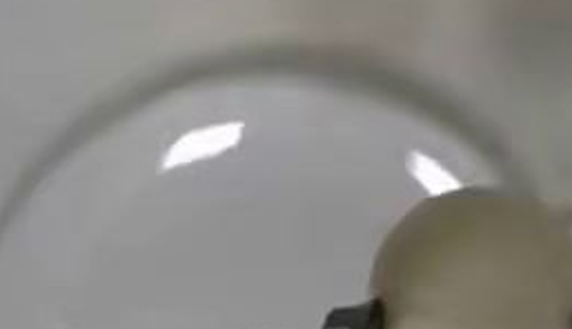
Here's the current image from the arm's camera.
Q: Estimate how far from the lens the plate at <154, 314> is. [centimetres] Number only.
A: 43.4
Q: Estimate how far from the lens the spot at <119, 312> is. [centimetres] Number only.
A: 43.4
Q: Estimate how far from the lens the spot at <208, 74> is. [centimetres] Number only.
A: 44.7
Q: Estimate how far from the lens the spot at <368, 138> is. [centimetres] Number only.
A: 44.1
